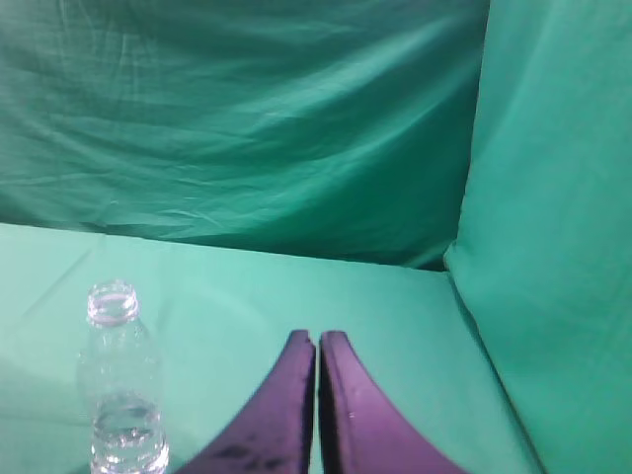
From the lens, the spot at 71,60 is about 669 millimeters away.
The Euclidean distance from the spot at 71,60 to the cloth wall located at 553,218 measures 633 millimeters.
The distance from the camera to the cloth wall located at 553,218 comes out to 421 millimeters.
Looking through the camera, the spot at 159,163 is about 710 millimeters away.
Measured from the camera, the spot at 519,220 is 483 millimeters away.
